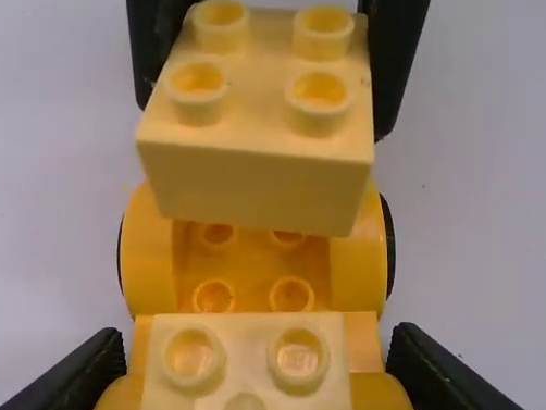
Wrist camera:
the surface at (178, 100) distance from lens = 5.7cm
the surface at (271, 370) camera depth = 6.6cm
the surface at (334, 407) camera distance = 6.5cm
